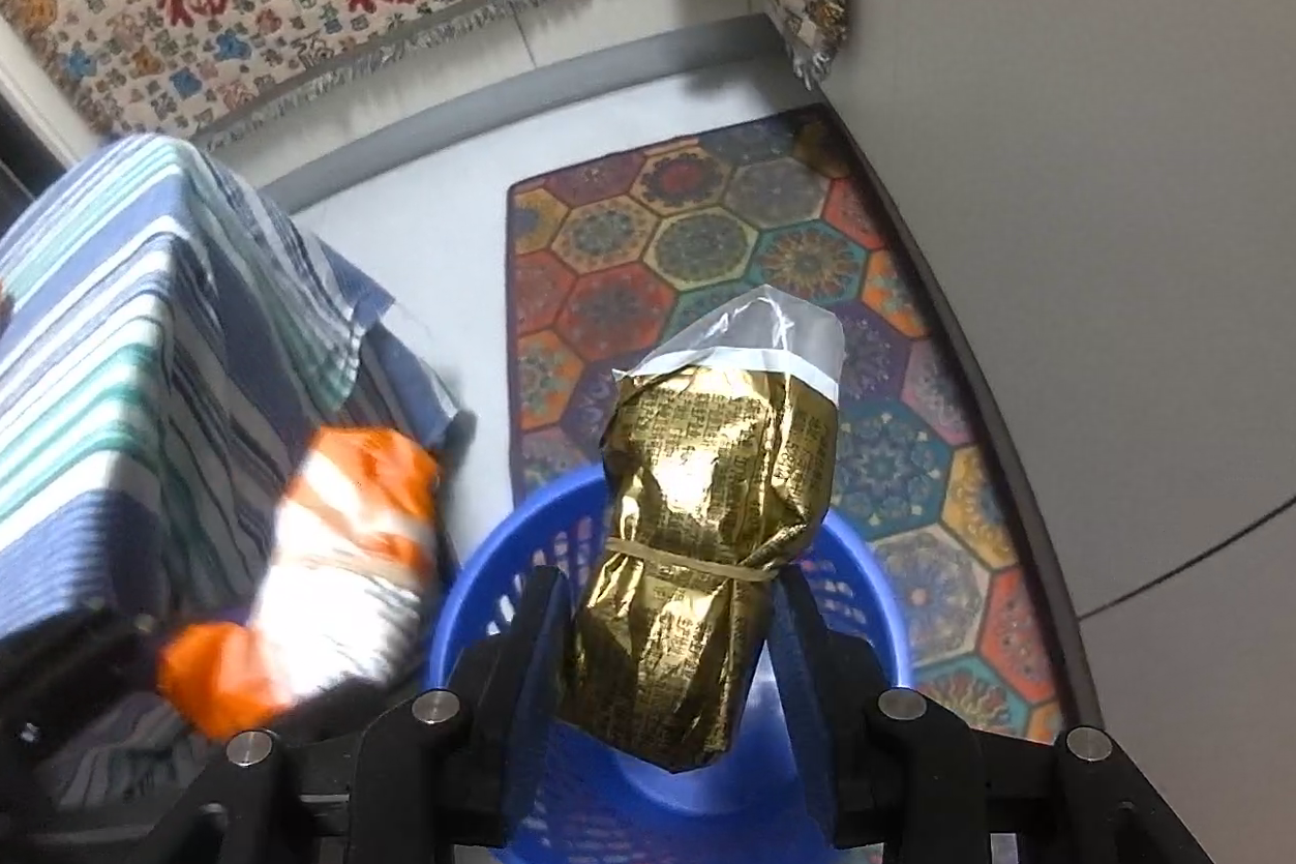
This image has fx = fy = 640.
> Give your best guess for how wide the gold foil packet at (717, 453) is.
1.4 inches.
